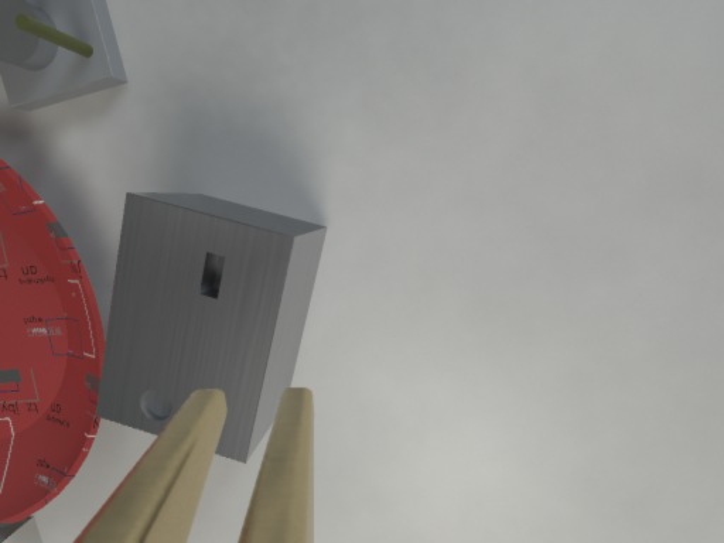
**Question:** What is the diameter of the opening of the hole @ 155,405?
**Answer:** 14 millimetres

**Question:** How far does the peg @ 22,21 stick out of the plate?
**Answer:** 36 millimetres

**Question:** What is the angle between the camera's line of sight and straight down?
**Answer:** 12°

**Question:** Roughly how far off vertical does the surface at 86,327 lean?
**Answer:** 57°

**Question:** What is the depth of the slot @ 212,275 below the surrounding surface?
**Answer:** 12 millimetres

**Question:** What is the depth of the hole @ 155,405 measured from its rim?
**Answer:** 4 millimetres

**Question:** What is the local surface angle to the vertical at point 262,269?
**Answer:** 90°

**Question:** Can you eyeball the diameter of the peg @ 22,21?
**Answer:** 6 millimetres

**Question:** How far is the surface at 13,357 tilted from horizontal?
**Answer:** 0°

